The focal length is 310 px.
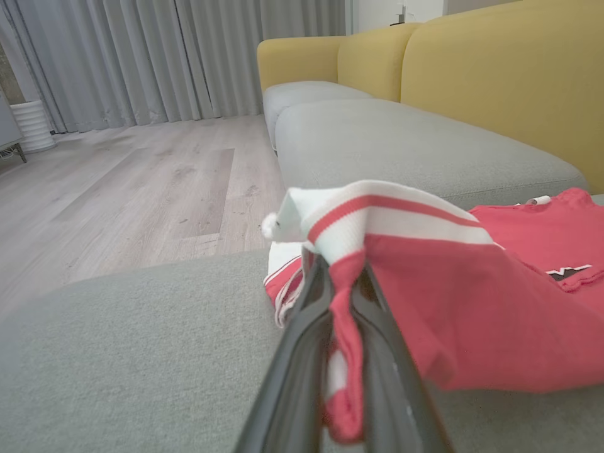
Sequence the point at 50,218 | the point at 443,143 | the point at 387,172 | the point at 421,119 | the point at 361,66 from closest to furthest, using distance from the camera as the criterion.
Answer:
the point at 387,172 < the point at 443,143 < the point at 421,119 < the point at 50,218 < the point at 361,66

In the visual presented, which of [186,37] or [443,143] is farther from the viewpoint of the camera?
[186,37]

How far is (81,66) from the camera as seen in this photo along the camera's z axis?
10.020ft

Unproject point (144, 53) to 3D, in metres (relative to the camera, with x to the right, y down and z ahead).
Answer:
(-1.464, -1.617, 3.082)

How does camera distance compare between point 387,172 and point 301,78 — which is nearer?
point 387,172

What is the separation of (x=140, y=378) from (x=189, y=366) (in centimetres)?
3.1

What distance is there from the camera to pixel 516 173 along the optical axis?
0.519 m

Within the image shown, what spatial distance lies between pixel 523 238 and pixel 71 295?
451mm

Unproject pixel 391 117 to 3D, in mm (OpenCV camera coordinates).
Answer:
(270, -330, 918)

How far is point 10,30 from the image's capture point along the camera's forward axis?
2828 mm

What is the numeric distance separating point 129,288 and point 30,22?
3.804 metres

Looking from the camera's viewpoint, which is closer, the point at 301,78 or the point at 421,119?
the point at 421,119

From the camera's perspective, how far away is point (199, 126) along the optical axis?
3031 mm

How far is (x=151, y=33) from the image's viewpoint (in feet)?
9.880

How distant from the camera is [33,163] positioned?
7.496 feet

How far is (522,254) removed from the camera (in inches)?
10.03

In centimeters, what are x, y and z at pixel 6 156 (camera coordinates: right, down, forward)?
(-224.9, -53.0, 254.8)

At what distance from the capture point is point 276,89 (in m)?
2.141

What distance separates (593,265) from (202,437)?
0.304 meters

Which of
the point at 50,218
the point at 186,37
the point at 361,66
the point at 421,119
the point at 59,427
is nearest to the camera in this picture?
the point at 59,427

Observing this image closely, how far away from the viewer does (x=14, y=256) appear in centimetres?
115.7

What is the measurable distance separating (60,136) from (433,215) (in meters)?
3.853

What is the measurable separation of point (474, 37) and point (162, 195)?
4.662 feet
